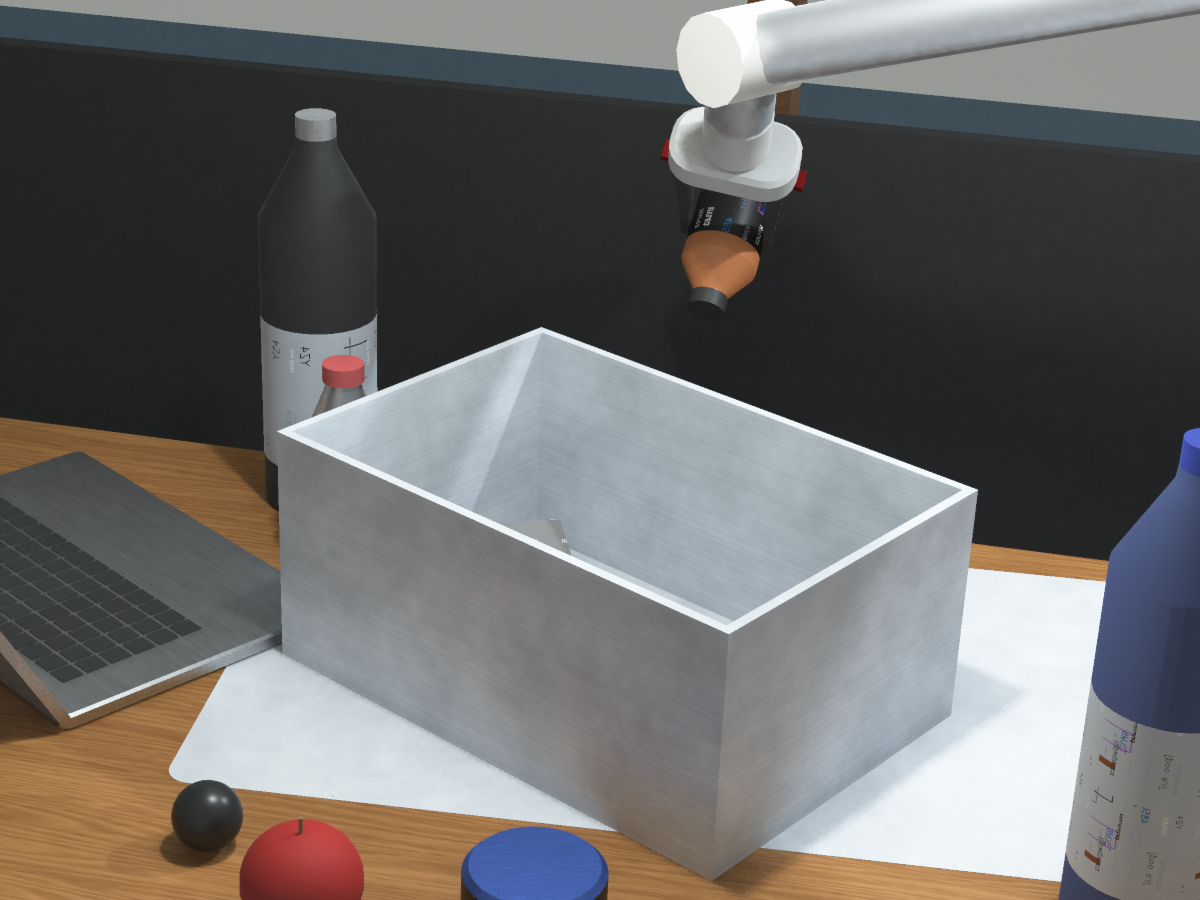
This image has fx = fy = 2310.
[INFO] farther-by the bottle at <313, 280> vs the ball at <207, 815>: 0.3 m
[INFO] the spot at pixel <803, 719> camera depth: 1.4 m
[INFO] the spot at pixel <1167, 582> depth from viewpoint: 1.2 m
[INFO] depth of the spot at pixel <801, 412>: 2.0 m
